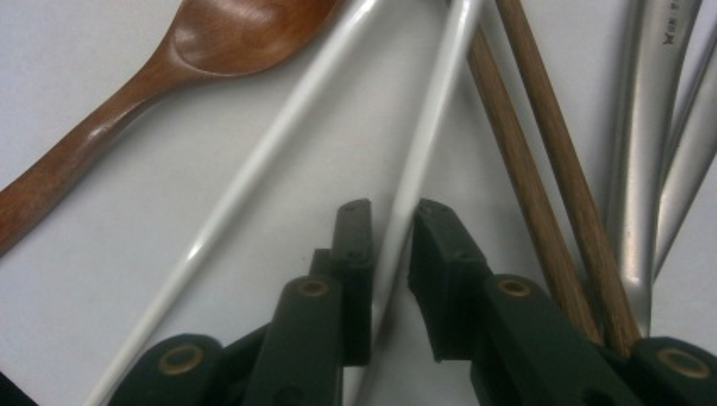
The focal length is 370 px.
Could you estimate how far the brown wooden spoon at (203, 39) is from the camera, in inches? The distance from the camera to the brown wooden spoon at (203, 39) is 4.2 in.
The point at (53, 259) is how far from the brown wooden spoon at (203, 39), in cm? The brown wooden spoon at (203, 39) and the point at (53, 259) sit about 8.8 cm from each other.
